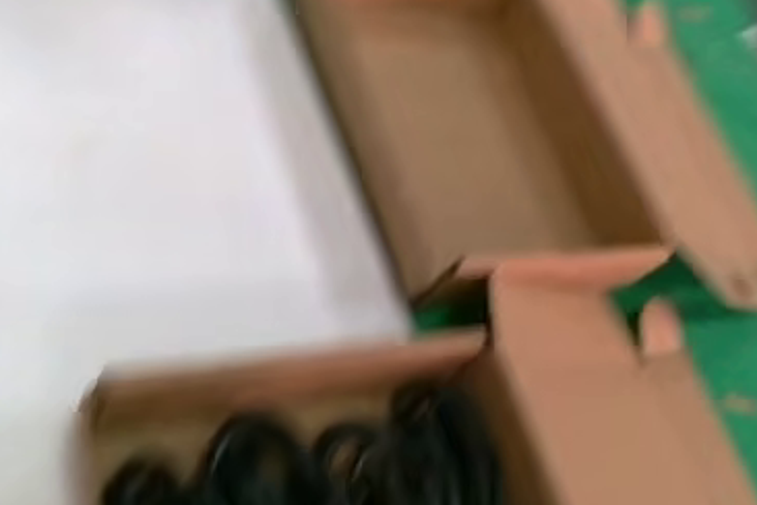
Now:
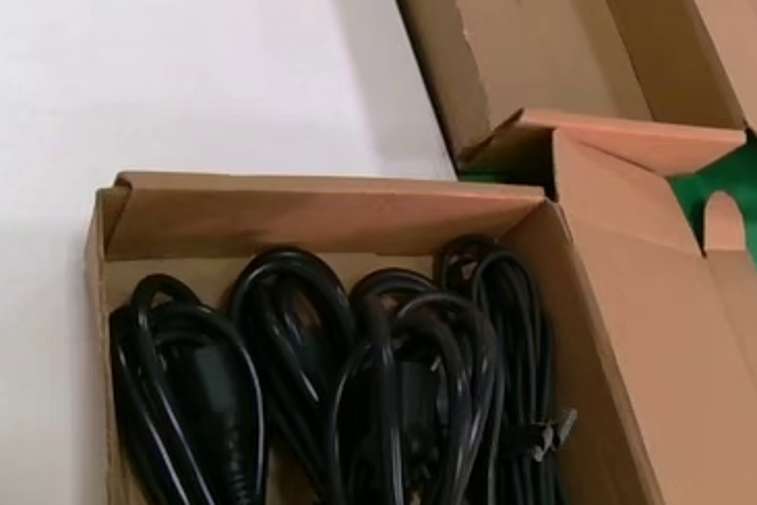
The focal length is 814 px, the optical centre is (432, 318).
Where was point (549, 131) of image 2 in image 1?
[486, 278]
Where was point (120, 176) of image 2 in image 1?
[105, 371]
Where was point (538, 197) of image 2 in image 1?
[479, 345]
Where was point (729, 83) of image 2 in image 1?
[655, 199]
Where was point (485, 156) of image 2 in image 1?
[431, 299]
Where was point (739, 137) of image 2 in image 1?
[666, 252]
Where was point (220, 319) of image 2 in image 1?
[197, 489]
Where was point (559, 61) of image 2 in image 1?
[498, 191]
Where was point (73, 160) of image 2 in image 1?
[57, 348]
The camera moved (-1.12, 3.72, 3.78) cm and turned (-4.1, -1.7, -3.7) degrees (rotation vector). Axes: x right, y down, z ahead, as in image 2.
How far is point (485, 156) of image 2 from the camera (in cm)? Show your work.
Same point in image 1: (431, 299)
Lens distortion: small
Corrected for the turn = (431, 299) rotated by (4.1, 1.7, 3.7) degrees = (458, 241)
Disparity in y = 241 - 156 = 85 px
Pixels from centre = 241 - 318 = -77 px
Depth = (focal length * move down - pixels from centre * move ahead) / disparity = (814 * 3.72 - (-77) * 3.78) / 85 = (3028.08 - (-291.06)) / 85 = 3319.14 / 85 = 39.0 cm
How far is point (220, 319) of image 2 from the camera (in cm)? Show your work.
Same point in image 1: (197, 489)
Lens distortion: small
Corrected for the turn = (197, 489) rotated by (4.1, 1.7, 3.7) degrees = (217, 414)
Disparity in y = 414 - 319 = 95 px
Pixels from centre = 414 - 318 = 96 px
Depth = (focal length * move down - pixels from centre * move ahead) / disparity = (814 * 3.72 - 96 * 3.78) / 95 = (3028.08 - 362.88) / 95 = 2665.2 / 95 = 28.1 cm
